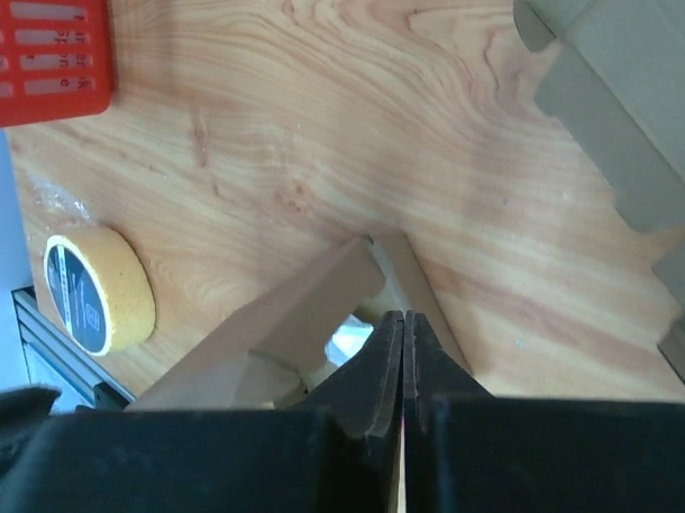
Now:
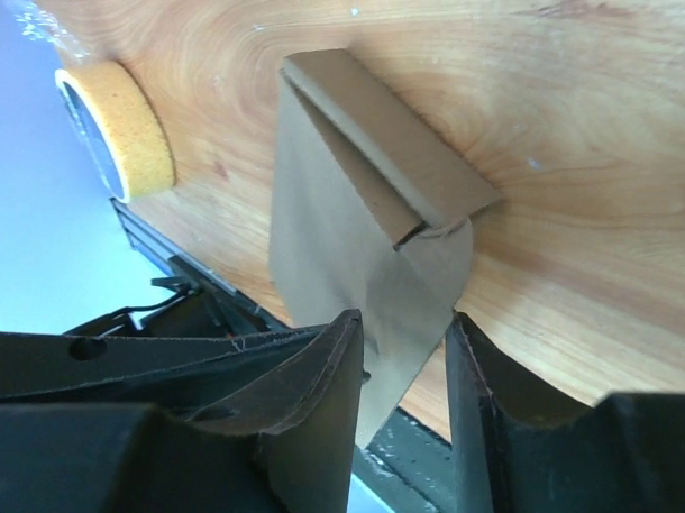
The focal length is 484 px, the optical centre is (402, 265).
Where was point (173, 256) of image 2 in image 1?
[100, 383]
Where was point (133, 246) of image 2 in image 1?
[23, 340]
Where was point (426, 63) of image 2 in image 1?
hidden
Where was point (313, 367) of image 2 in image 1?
on the gripper
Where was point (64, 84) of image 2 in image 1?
[64, 249]
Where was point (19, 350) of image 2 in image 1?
moved
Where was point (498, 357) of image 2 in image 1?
on the gripper
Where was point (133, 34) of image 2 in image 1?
[159, 235]
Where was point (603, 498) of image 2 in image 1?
on the gripper
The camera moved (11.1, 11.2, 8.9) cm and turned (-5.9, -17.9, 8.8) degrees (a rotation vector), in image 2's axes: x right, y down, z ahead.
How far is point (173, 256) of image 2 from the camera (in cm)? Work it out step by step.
Match in image 1: (100, 383)
Lens distortion: small
Without the rotation = (100, 383) rotated by (5.9, 17.9, -8.8) degrees = (298, 348)
Parallax in x = 298 − 173 = 125 px
Pixels from centre = 298 − 402 = -104 px
Depth = (focal length × move right − pixels from centre × move ahead) / parallax = (484 × 11.1 − (-104) × 8.9) / 125 = (5372.4 − (-925.6)) / 125 = 6298 / 125 = 50.4 cm
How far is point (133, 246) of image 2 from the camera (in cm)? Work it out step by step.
Match in image 1: (23, 340)
Lens distortion: small
Without the rotation = (23, 340) rotated by (5.9, 17.9, -8.8) degrees = (236, 318)
Parallax in x = 236 − 133 = 103 px
Pixels from centre = 236 − 402 = -166 px
Depth = (focal length × move right − pixels from centre × move ahead) / parallax = (484 × 11.1 − (-166) × 8.9) / 103 = (5372.4 − (-1477.4)) / 103 = 6849.8 / 103 = 66.5 cm
